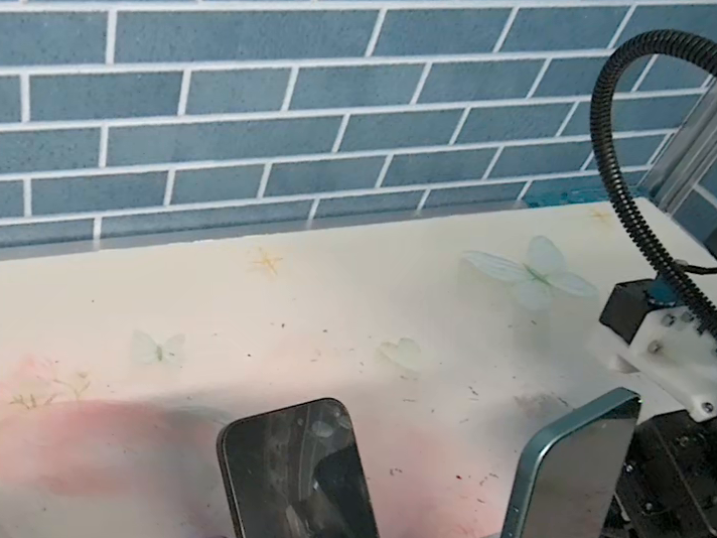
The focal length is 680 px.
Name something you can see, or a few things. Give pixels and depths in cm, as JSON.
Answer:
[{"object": "teal phone", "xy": [558, 534], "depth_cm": 33.0}]

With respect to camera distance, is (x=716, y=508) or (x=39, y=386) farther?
(x=39, y=386)

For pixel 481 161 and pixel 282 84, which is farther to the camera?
pixel 481 161

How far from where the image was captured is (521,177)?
0.822 metres

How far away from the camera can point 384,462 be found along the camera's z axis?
492 millimetres

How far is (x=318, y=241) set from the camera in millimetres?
659

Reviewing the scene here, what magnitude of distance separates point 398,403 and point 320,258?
15.8 cm

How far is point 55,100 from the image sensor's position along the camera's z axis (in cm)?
49.9

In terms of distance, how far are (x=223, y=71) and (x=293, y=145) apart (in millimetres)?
104

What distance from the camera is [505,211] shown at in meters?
0.789

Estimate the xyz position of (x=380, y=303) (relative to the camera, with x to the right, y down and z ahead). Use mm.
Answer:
(13, 31, 618)

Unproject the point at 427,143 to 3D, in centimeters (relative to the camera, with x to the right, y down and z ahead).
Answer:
(5.3, -10.4, 72.3)

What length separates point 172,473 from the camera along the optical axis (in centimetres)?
42.3

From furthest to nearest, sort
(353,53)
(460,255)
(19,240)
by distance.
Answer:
(460,255) > (353,53) > (19,240)

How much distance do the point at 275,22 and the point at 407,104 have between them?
0.164m

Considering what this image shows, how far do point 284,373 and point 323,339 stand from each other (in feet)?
0.175

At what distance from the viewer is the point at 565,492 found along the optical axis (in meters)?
0.318

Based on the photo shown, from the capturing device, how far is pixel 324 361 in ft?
1.793
